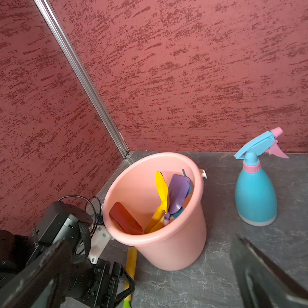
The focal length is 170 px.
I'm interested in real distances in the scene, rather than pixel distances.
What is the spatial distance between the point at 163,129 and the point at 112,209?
437 mm

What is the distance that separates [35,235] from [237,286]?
1.225ft

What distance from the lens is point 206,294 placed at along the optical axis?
0.350 m

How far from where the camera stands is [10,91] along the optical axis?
21.02 inches

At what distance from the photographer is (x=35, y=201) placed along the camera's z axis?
0.598 metres

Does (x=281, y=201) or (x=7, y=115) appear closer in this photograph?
(x=281, y=201)

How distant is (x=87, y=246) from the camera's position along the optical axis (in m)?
0.289

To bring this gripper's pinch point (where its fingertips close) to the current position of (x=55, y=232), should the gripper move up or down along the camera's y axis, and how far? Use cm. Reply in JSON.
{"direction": "down", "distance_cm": 6.3}

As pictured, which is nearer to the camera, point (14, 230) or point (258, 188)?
point (258, 188)

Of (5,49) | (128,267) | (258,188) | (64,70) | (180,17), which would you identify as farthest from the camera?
(64,70)

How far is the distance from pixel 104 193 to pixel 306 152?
0.700 m

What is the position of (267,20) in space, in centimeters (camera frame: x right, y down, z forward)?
(24.7, -27.2, 38.0)

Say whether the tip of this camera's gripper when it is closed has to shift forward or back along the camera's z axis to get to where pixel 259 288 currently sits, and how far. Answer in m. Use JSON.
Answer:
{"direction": "back", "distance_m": 0.020}

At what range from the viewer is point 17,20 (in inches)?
21.35

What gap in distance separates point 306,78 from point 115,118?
67.8cm

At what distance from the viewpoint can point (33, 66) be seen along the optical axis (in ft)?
1.919

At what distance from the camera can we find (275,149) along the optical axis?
0.335m

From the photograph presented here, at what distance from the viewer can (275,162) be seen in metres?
0.516

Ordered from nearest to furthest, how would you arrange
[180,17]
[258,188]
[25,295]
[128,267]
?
[25,295], [258,188], [128,267], [180,17]

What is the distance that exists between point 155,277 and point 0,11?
835mm

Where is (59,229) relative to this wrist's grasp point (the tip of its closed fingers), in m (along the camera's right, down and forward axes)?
(-0.144, 0.059, 0.169)

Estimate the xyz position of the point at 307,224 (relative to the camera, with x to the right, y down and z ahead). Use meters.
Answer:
(0.320, 0.137, 0.374)

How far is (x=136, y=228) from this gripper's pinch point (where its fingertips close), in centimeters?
30.4

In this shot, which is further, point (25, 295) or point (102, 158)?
point (102, 158)

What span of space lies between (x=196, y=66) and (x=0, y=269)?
570mm

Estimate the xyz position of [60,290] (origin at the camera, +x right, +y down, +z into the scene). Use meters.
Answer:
(-0.047, 0.064, 0.086)

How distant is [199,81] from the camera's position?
531mm
